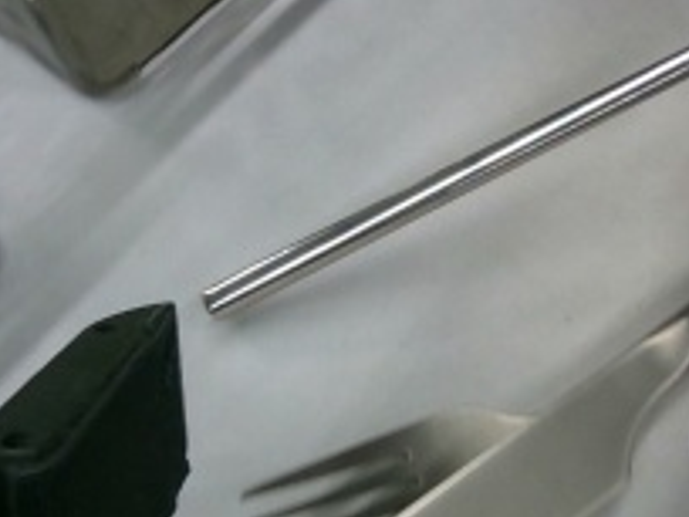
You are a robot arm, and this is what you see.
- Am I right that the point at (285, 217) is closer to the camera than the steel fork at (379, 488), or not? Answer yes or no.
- No.
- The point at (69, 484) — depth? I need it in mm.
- 68 mm or so.
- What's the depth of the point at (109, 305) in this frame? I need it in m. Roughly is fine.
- Looks like 0.18 m.
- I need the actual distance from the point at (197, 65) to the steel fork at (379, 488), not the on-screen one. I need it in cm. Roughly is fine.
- Looks like 12 cm.
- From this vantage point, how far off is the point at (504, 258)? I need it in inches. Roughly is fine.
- About 7 in.
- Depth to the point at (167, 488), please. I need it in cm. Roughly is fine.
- Depth: 9 cm.
